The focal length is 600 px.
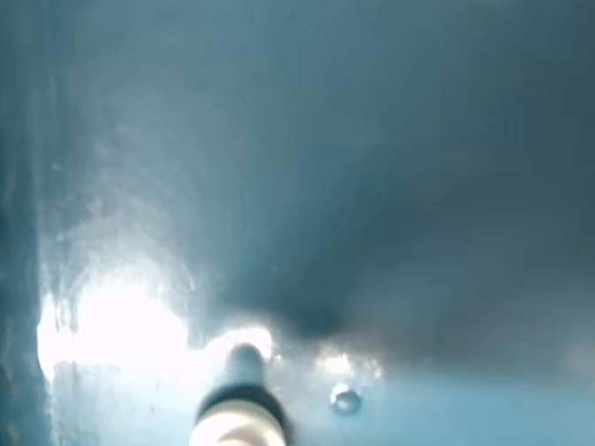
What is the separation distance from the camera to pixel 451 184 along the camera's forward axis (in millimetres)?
112

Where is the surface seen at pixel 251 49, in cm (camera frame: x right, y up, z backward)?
(-0.9, 2.8, -10.2)

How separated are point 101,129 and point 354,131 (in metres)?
0.045

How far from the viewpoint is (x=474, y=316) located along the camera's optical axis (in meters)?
0.121

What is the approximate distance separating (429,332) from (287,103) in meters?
0.051

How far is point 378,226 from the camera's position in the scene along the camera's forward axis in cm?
11.4

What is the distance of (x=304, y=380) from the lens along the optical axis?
0.407ft

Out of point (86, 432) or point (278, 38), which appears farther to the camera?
point (86, 432)

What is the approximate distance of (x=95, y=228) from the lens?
0.363 ft

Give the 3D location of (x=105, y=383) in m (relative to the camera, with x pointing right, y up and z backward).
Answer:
(-0.042, -0.032, -0.122)

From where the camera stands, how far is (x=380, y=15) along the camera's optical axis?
0.102 meters

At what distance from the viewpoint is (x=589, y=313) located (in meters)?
0.121

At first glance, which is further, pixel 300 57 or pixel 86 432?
pixel 86 432

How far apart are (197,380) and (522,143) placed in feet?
0.246

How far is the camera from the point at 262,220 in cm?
11.2

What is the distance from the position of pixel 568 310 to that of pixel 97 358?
93 mm

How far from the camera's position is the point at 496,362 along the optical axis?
0.124 meters

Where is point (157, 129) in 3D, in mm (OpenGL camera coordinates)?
(-26, 16, -106)

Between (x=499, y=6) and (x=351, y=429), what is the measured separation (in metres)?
0.081

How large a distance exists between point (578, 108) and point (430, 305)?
41 millimetres
